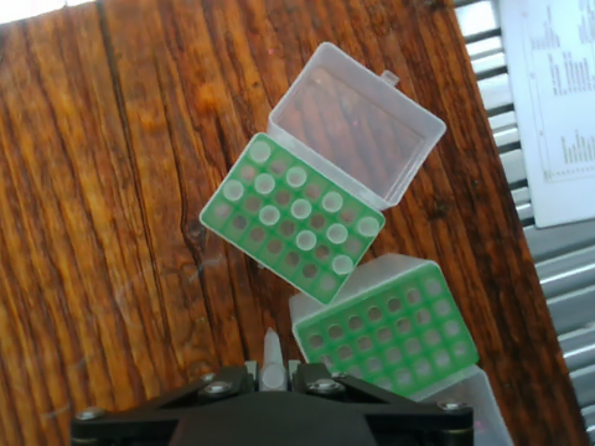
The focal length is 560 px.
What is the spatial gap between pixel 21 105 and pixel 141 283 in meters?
0.215

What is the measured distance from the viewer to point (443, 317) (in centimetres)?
44.1

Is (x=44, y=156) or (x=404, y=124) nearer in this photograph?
(x=404, y=124)

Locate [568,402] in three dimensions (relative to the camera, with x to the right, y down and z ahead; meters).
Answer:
(0.277, 0.183, 0.586)

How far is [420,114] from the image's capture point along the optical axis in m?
0.478

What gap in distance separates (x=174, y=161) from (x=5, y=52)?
0.657 feet

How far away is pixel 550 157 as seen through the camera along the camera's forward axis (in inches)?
23.13

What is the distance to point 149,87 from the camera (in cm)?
56.4

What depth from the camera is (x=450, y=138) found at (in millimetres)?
582

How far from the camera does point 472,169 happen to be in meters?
0.583

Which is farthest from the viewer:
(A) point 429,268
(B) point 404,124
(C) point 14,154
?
(C) point 14,154

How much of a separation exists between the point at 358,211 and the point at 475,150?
0.212 meters

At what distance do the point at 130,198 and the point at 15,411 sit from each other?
0.779 feet

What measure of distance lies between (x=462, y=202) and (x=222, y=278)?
25.8 cm

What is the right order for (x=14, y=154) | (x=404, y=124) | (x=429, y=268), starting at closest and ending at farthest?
(x=429, y=268), (x=404, y=124), (x=14, y=154)

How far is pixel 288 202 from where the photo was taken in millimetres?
432

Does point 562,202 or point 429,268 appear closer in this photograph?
point 429,268

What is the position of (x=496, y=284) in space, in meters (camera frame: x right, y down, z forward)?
(0.204, 0.063, 0.583)

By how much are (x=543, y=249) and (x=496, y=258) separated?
0.166 feet

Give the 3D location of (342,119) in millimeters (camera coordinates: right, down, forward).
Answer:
(46, -106, 573)

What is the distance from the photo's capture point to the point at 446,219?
0.581 metres

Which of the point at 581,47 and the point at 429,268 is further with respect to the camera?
the point at 581,47

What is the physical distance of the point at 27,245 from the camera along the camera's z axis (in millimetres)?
555
